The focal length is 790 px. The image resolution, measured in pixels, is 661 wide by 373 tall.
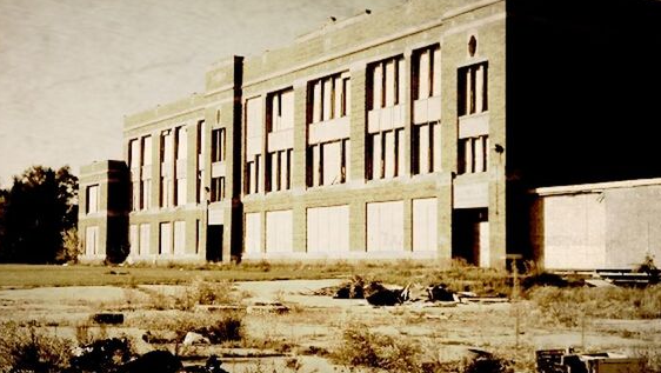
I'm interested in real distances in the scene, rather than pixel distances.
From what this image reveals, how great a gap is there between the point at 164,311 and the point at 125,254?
41858mm

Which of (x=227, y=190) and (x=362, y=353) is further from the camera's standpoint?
(x=227, y=190)

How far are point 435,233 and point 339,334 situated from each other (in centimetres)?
1830

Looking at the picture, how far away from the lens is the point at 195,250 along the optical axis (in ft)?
156

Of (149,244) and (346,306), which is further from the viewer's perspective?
(149,244)

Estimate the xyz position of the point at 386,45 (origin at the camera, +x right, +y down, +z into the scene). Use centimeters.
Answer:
(238, -602, 3399)

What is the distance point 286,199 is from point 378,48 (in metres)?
9.64

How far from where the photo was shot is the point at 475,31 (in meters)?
28.8

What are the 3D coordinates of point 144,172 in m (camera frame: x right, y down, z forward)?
(-13.31, -1.01, 56.52)

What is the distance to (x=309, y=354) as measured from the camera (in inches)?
429

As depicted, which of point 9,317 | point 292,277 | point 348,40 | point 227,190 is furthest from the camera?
point 227,190

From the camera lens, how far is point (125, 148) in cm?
5949

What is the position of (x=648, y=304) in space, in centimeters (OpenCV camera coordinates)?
(632, 234, 1588)

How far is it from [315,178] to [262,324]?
24052 millimetres

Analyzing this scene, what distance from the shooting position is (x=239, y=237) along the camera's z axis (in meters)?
43.7

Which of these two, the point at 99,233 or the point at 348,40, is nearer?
the point at 348,40

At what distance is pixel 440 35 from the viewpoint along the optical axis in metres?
30.9

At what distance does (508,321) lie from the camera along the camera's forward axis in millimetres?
14758

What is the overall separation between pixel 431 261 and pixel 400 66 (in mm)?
8742

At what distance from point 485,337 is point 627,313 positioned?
4.21m

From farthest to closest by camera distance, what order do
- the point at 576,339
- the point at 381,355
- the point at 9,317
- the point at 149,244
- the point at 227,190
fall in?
the point at 149,244, the point at 227,190, the point at 9,317, the point at 576,339, the point at 381,355

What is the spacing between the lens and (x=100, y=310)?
55.9ft

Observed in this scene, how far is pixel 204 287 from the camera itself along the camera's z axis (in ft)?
61.8
